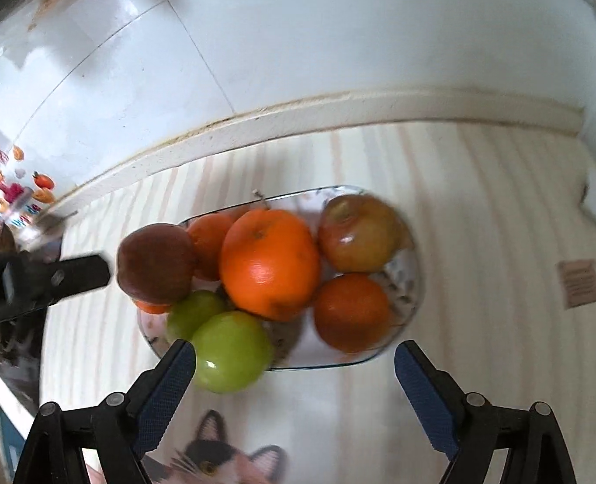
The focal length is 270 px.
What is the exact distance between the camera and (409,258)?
0.205 meters

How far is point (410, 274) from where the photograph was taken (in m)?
0.201

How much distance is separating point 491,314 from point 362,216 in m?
0.148

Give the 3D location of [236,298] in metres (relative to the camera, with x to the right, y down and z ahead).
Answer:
(-0.044, 0.040, 0.187)

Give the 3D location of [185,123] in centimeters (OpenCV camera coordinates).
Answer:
(-15.5, -16.9, 33.0)

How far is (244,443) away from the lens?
189 mm

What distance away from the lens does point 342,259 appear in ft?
0.619

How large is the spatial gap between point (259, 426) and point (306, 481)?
0.067m

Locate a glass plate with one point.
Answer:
(409, 287)

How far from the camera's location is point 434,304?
0.207 metres

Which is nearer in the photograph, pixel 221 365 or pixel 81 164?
pixel 221 365

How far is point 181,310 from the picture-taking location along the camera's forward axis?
0.646 feet

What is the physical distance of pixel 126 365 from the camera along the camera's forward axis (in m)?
0.254

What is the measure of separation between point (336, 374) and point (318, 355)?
0.028 meters

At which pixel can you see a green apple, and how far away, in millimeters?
(230, 351), 158 millimeters

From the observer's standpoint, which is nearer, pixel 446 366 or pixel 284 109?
pixel 446 366

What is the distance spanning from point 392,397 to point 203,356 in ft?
0.488

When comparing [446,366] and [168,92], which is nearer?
[446,366]

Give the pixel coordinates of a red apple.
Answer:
(156,263)

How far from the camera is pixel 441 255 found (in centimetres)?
22.4
